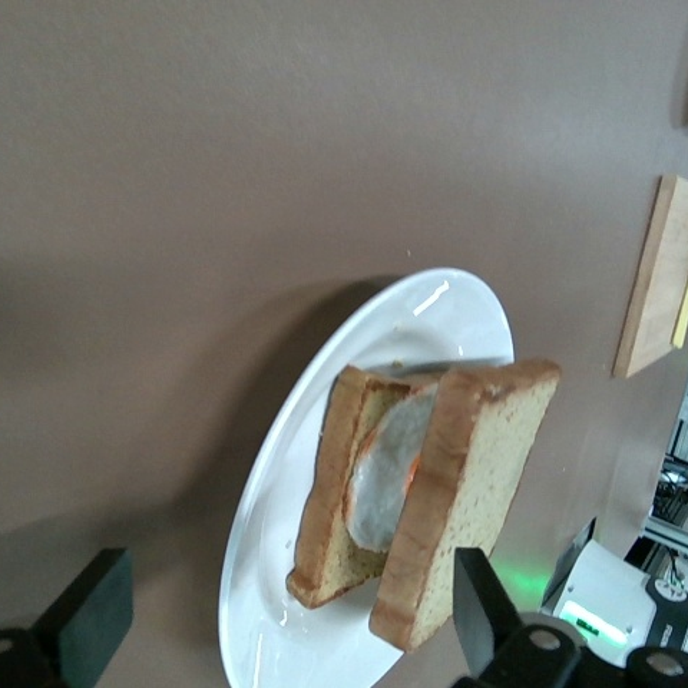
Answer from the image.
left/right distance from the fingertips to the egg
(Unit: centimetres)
3.6 right
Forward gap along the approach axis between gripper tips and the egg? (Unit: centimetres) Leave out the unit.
7.5
